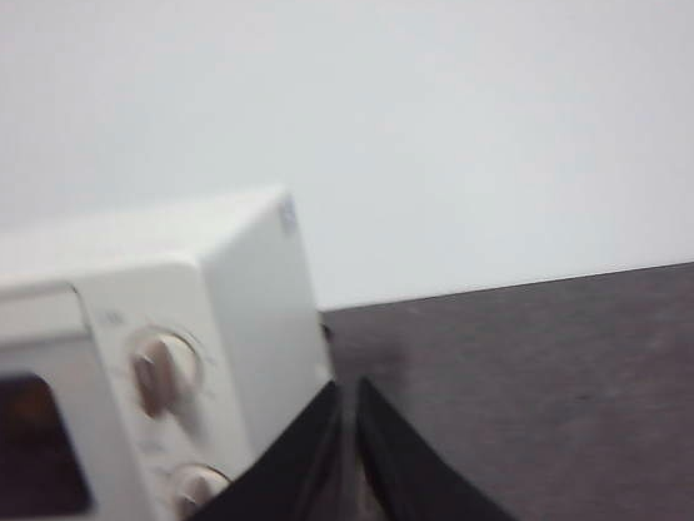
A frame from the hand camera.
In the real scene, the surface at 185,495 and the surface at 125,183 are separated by 53.6 centimetres, point to point.
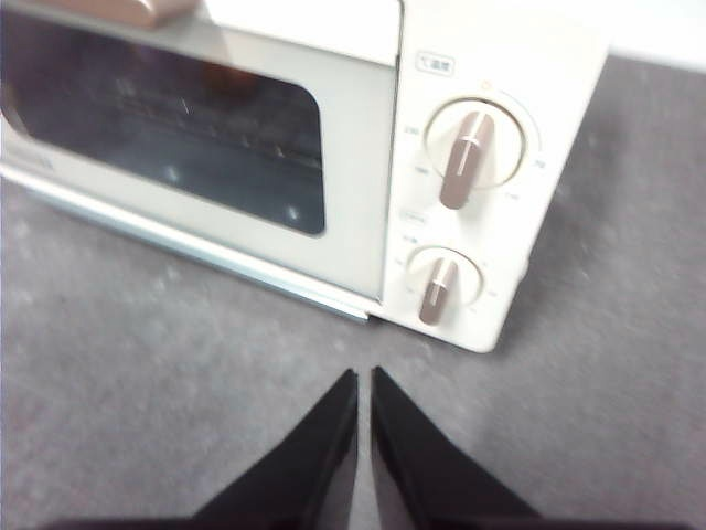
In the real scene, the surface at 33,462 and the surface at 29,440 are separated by 1.3 centimetres, point to point.
